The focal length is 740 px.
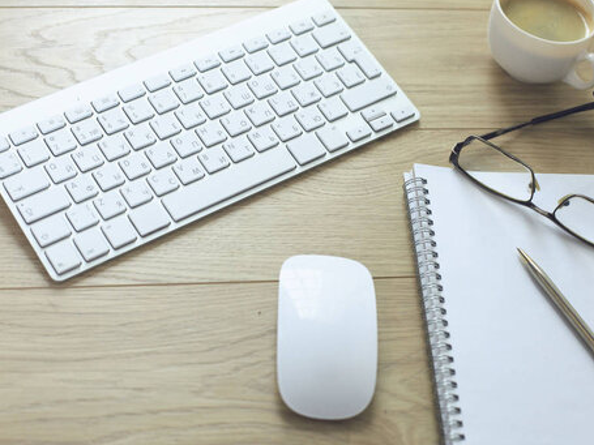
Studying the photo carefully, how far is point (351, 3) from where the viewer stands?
0.87 m

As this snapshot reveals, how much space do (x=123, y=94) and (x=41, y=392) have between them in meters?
0.30

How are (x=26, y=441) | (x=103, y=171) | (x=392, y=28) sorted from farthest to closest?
(x=392, y=28)
(x=103, y=171)
(x=26, y=441)

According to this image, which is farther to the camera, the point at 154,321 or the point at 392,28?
the point at 392,28

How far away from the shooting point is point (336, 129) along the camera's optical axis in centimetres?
75

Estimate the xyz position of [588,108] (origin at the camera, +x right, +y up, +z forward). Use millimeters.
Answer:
(312, 122, 804)

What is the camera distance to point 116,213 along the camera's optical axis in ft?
2.15

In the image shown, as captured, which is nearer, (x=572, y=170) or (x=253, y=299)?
(x=253, y=299)

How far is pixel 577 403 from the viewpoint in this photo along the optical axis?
0.62 metres

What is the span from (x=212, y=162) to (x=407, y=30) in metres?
0.31

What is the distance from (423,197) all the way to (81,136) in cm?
33

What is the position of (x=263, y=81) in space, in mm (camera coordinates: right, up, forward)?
(-35, 145, 759)

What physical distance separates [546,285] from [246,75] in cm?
36

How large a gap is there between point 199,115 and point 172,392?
0.90ft

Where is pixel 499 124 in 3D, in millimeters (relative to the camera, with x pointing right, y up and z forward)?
(216, 105, 799)

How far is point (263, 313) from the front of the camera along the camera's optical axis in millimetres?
641

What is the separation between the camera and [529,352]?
25.1 inches

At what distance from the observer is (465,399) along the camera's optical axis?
0.61 meters

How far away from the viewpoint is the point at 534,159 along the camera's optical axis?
2.54 ft

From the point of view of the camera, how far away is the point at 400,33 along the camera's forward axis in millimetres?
852

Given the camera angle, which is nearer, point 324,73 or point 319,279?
point 319,279

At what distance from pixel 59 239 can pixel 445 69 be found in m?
0.46

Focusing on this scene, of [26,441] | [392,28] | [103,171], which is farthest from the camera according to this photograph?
[392,28]
